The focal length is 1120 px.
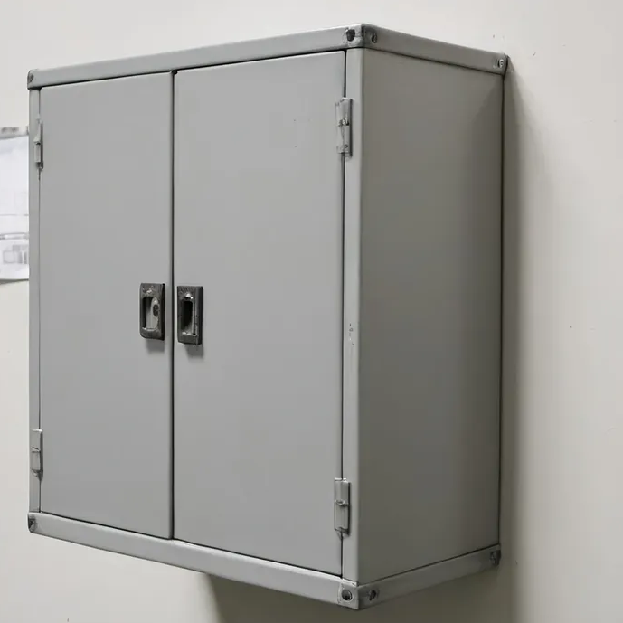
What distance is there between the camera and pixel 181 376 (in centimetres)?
168

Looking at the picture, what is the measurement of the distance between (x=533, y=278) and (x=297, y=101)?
438 mm

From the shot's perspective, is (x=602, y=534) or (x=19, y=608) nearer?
(x=602, y=534)

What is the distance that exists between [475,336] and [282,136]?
0.41m

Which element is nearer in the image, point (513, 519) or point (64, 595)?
point (513, 519)

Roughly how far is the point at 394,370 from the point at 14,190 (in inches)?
47.5

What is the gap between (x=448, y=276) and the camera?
1.61 m

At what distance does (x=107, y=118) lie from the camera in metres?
1.77

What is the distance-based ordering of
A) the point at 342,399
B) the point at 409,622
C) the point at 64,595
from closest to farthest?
the point at 342,399
the point at 409,622
the point at 64,595

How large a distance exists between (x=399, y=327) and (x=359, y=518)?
263mm

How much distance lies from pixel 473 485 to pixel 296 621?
47 centimetres

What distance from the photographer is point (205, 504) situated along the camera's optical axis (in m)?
1.65

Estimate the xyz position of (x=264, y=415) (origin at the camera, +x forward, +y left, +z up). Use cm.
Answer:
(158, 7, -15)

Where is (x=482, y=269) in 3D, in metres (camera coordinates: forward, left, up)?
(1.66, -0.25, 0.06)

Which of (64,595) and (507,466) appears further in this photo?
(64,595)

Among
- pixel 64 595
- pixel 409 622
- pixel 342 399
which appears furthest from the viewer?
pixel 64 595

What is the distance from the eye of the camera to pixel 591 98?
1599mm

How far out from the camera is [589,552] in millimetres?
1609

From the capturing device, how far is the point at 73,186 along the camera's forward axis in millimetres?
1820

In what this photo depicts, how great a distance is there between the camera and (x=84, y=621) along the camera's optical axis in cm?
228

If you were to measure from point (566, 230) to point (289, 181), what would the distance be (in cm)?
41

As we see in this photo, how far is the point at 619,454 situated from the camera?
1583 mm

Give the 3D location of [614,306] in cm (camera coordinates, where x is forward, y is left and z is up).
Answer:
(158, -42, 1)
